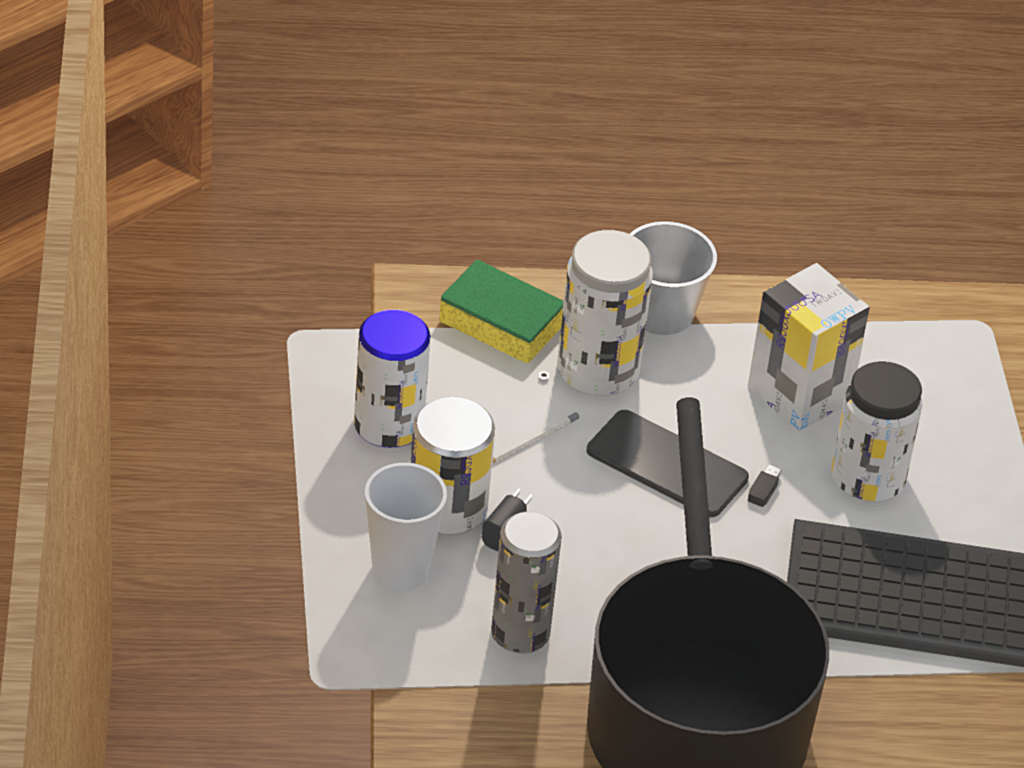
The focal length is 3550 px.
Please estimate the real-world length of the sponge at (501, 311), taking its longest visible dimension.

The span of the sponge at (501, 311) along its longest direction is 0.11 m.

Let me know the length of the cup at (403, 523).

The true length of the cup at (403, 523), not its pixel size, is 0.12 m.

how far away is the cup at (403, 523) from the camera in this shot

The camera is separated from the cup at (403, 523) by 3.09 m.

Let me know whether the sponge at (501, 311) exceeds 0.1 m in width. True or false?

false

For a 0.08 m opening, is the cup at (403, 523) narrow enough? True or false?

true

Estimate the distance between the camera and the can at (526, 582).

The image puts the can at (526, 582) at a depth of 3.06 m.

